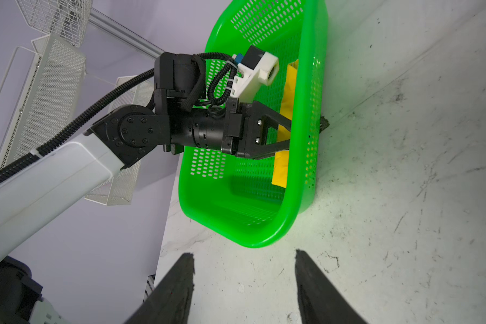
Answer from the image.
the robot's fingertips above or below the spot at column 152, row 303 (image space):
above
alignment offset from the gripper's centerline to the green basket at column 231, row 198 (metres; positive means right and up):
(-0.016, -0.136)
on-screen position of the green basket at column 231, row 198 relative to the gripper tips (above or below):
above
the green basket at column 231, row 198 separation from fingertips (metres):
0.257
